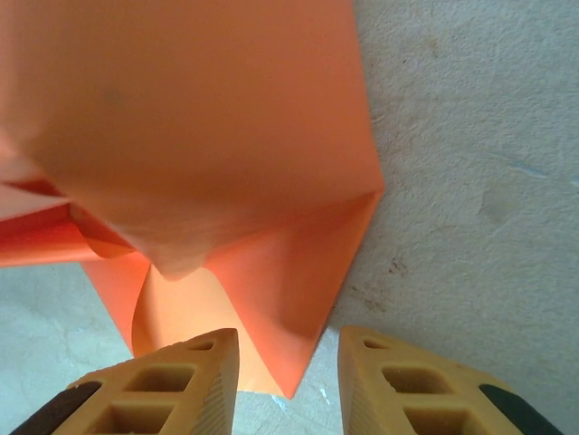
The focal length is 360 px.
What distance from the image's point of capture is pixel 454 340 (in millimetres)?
84

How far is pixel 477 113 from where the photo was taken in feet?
0.238

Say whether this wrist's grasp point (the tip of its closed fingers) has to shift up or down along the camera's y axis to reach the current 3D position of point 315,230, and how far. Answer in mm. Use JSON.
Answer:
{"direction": "up", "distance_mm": 30}

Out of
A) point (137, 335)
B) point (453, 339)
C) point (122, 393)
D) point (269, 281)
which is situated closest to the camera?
point (122, 393)

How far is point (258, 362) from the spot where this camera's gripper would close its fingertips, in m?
0.028

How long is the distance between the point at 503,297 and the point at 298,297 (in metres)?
0.050

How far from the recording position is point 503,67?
0.069 m

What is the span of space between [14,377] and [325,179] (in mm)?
257

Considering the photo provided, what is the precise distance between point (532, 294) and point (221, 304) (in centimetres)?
8.7

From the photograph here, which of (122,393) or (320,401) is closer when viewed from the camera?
(122,393)

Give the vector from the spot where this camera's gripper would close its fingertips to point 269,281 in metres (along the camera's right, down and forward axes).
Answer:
(-0.006, -0.014, 0.011)

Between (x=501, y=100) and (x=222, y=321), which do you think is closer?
(x=501, y=100)

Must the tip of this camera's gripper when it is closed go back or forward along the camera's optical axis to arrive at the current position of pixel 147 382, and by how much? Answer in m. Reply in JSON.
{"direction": "back", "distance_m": 0.022}

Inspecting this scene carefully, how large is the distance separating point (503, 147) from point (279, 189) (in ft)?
0.159

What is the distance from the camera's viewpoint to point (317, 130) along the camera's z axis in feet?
0.277

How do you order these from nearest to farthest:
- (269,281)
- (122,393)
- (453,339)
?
1. (122,393)
2. (453,339)
3. (269,281)

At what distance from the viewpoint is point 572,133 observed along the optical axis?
0.066m

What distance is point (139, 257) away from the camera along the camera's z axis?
13.3 cm

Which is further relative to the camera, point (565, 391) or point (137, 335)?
point (137, 335)

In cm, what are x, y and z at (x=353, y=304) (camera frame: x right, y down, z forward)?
(1.8, 2.4, 9.6)

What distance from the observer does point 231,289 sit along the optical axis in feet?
0.372

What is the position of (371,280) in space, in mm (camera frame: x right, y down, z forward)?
(22, 17, 91)

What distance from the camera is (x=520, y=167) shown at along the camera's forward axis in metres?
0.071

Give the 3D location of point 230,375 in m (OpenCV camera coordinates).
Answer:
(-0.014, 0.038, 0.085)

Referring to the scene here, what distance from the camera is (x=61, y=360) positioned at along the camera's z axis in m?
0.188

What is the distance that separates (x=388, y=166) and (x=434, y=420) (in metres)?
0.052

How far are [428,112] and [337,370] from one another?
71 mm
